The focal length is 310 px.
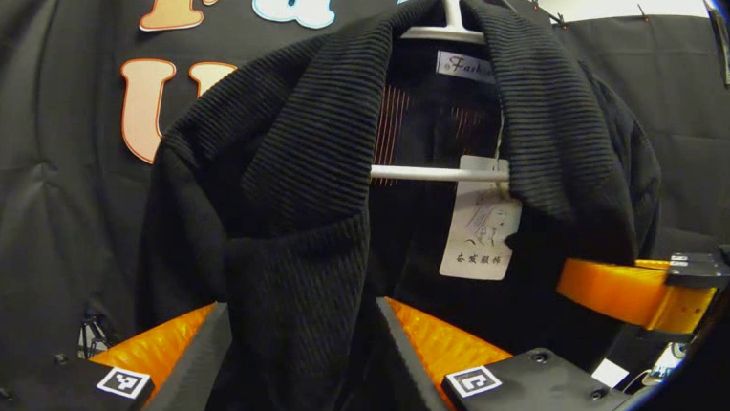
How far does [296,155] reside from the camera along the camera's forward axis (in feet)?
0.443

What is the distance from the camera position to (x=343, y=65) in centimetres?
12.8

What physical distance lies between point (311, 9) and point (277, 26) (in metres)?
0.120

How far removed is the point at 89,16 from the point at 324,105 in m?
0.955

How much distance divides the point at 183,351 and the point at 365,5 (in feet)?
3.199

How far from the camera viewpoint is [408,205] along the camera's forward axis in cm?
18.5

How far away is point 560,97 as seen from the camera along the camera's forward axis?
0.130 metres

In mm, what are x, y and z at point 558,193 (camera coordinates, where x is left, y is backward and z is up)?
(-103, -139, 3)

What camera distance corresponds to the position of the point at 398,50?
15.3 centimetres

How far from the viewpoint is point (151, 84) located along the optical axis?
572 millimetres

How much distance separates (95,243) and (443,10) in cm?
99.6

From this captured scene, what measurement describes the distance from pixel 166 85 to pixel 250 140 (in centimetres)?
67.7

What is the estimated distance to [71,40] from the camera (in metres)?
0.409

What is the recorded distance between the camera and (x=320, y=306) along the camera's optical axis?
5.45 inches

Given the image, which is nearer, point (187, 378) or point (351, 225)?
point (187, 378)

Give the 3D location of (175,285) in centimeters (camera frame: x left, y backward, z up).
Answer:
(11.9, -16.6, -6.4)

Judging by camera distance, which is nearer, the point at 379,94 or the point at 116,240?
the point at 379,94

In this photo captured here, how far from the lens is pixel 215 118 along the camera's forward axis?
15.5 cm

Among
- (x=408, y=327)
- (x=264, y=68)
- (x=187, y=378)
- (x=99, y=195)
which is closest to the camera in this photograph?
(x=187, y=378)

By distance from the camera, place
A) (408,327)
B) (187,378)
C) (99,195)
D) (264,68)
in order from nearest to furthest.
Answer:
(187,378)
(408,327)
(264,68)
(99,195)

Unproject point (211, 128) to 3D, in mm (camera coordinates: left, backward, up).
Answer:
(88, -155, 50)

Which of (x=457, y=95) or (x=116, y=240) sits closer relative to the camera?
(x=457, y=95)

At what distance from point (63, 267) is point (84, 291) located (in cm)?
12.0
